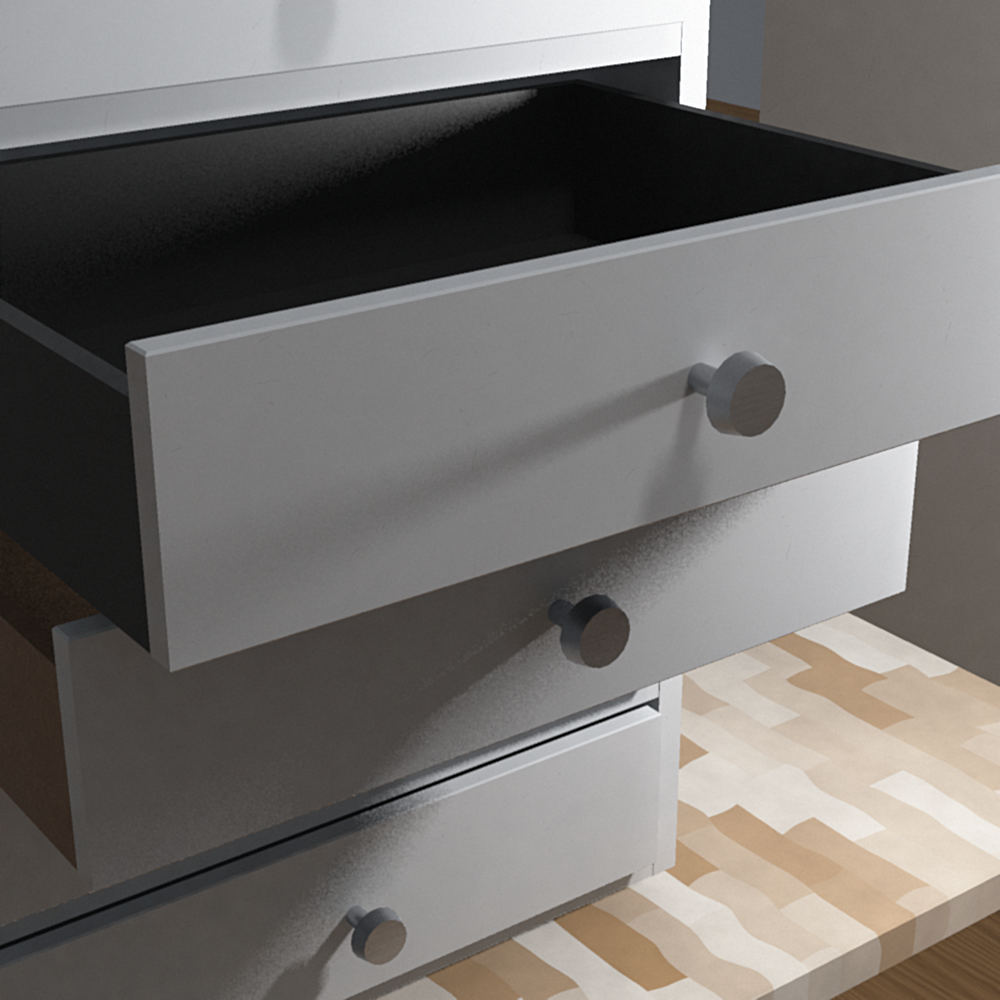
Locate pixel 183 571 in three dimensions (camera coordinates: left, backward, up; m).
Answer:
(0.087, -0.524, -0.020)

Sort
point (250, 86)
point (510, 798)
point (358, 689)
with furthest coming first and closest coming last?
point (510, 798) > point (250, 86) > point (358, 689)

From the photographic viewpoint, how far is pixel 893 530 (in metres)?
0.822

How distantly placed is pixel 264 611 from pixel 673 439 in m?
0.155

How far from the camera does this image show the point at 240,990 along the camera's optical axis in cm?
89.6

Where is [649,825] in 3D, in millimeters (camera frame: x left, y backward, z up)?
(-81, -1034, -177)

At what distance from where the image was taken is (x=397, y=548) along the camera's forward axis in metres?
0.566

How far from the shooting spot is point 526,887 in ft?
3.253

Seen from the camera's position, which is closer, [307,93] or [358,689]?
[358,689]

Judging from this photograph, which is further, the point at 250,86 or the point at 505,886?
the point at 505,886

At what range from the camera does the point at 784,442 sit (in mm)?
653

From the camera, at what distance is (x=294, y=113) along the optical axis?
1.117 m

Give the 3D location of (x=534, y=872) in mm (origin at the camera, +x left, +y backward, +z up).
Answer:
(-18, -991, -194)

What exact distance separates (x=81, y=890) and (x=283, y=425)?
0.371 m

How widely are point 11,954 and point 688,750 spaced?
19.72 inches

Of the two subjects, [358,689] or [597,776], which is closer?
[358,689]

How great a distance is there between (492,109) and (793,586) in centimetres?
27.9

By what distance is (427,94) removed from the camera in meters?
1.069

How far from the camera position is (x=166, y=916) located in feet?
2.808

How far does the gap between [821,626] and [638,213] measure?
20.48 inches

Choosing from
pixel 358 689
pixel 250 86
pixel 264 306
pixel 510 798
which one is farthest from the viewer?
pixel 510 798

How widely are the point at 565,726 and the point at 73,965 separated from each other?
283 millimetres

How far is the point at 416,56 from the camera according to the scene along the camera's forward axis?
804mm
